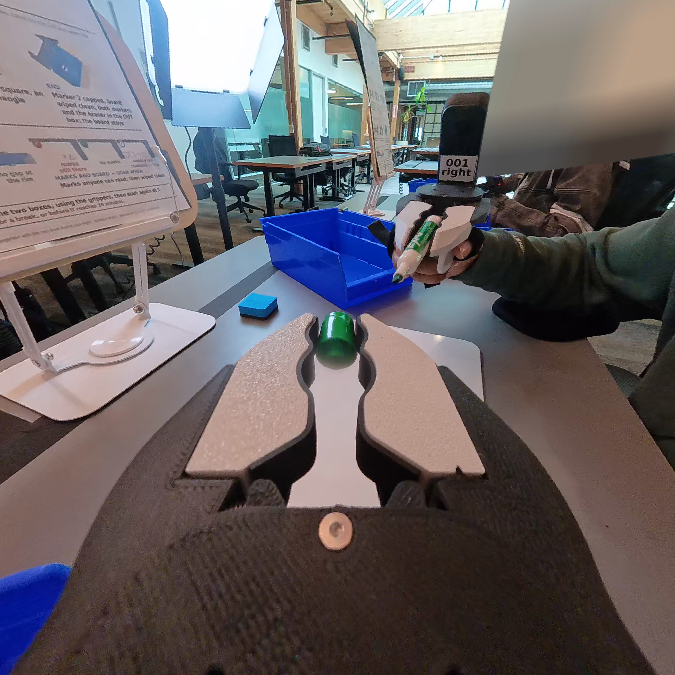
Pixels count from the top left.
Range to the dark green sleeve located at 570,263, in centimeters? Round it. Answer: 39 cm.
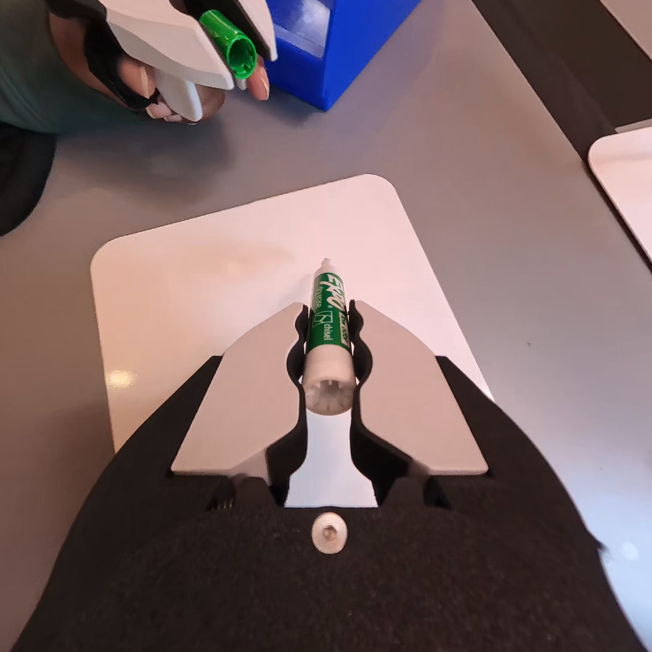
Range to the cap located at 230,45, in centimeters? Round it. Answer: 13 cm.
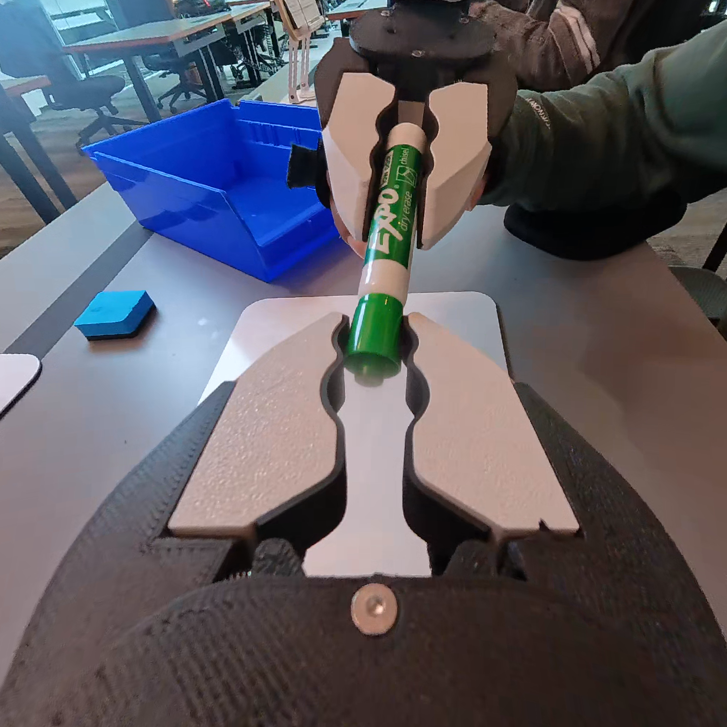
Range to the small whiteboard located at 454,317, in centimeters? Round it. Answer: 33 cm.
